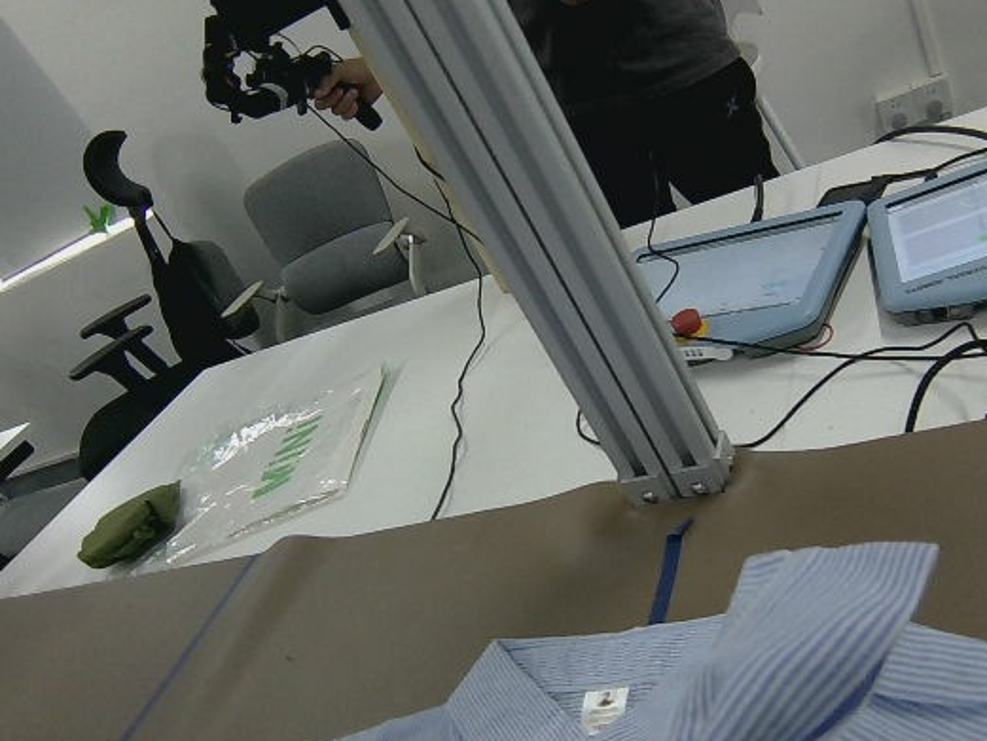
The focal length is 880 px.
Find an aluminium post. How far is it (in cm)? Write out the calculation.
Pixel: (531, 234)
Edge pixels: (480, 237), (594, 177)
Size in the image = √((594 − 480)² + (237 − 177)²) = 129 px
Physical size ≈ 6.5 cm
Depth = focal length × physical size / size in the image = 880 × 6.5 / 129 = 44.3 cm
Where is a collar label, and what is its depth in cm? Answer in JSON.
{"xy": [601, 707], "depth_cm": 43.6}
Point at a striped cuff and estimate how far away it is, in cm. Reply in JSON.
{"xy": [796, 688], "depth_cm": 18.5}
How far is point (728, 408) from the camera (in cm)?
77.8
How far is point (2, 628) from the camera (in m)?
0.847
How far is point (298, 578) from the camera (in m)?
0.670
